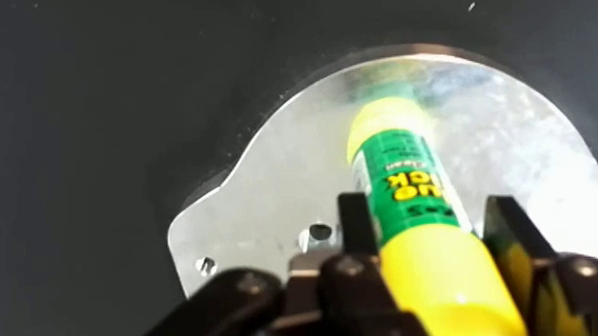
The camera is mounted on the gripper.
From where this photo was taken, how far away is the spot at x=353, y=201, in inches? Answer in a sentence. The spot at x=353, y=201 sits 6.4 in from the camera.
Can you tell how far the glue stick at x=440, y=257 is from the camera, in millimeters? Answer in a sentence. Along the camera's viewing axis, the glue stick at x=440, y=257 is 143 mm out.
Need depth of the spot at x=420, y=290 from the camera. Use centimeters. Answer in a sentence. The camera sees the spot at x=420, y=290 at a depth of 13.5 cm.
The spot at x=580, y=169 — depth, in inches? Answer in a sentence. The spot at x=580, y=169 is at a depth of 9.3 in.
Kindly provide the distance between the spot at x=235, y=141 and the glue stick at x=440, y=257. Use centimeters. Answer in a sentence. distance from the spot at x=235, y=141 to the glue stick at x=440, y=257 is roughly 13.7 cm
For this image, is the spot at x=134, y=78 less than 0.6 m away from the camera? Yes.
